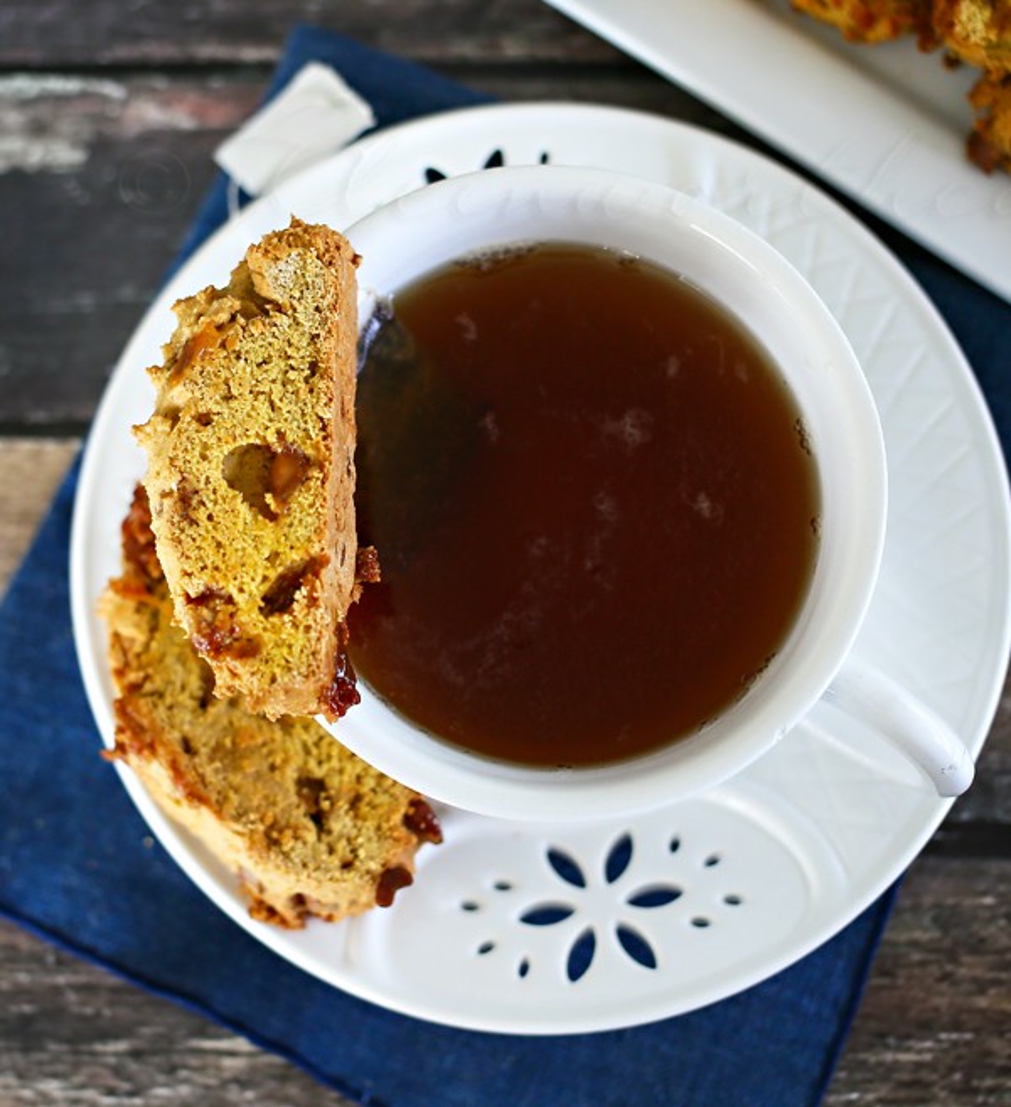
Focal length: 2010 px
Let me check the distance from the white teacup at (834, 455) to the teacup handle at (904, 723).
42 mm

Let me check the distance from the spot at (37, 235) to the spot at (93, 263).
13 mm

Let me check the distance from the spot at (230, 718) to the spot at (406, 277).
84 mm

Tell me the distance from the camera to the teacup handle.
289 mm

What depth would a depth sensor at the camera report for the white teacup?
302 mm

